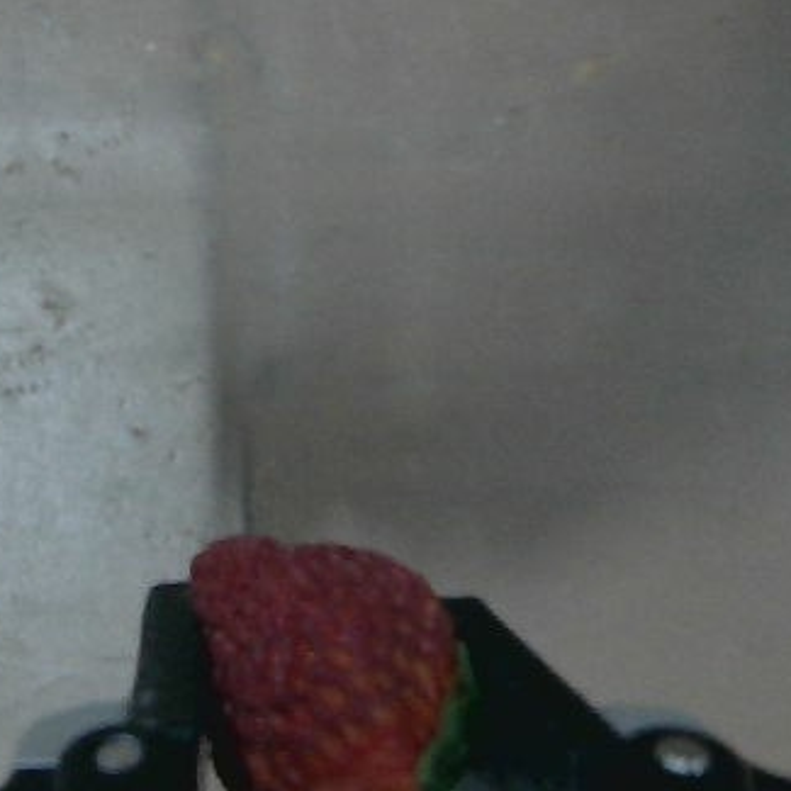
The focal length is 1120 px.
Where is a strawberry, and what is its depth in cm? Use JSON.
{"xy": [337, 655], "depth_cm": 12.3}
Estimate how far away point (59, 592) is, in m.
0.173
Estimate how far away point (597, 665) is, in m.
0.174
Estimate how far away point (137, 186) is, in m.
0.165
